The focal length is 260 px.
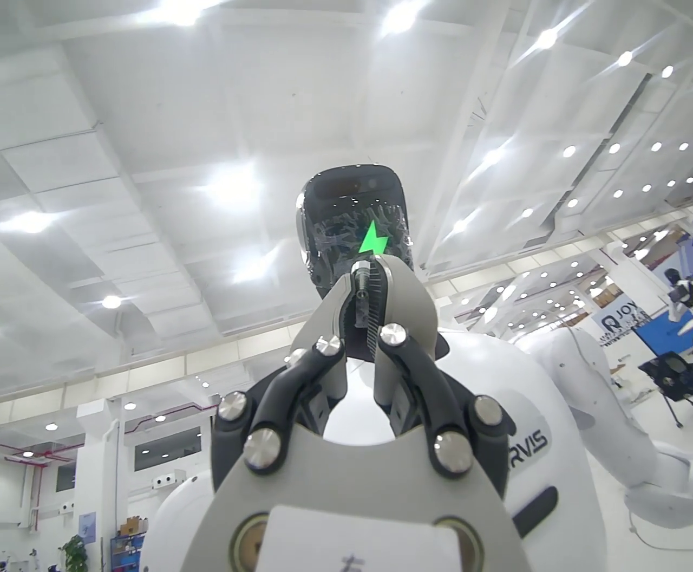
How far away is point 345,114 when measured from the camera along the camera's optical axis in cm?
328.8

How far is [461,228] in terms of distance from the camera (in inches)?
192.30

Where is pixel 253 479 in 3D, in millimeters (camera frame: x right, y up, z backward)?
(-23, -45, -53)

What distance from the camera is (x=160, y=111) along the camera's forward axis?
8.904 ft

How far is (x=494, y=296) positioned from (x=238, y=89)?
5.868 m

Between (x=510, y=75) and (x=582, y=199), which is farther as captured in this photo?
(x=582, y=199)

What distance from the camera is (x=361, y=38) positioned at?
2.800 m

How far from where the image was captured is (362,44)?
2.844 m

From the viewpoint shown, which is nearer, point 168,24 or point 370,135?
point 168,24

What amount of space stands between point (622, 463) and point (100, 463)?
6278mm

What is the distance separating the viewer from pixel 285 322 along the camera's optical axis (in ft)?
16.260

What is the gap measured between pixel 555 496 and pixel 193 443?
23.208ft

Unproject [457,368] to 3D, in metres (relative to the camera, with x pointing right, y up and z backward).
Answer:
(0.103, -0.099, -0.271)

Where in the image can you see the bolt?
(361, 284)

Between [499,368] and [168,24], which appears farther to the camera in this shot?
[168,24]

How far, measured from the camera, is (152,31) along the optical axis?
224.6 centimetres

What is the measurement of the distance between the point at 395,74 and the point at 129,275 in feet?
15.503

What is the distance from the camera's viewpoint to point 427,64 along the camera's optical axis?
3134mm
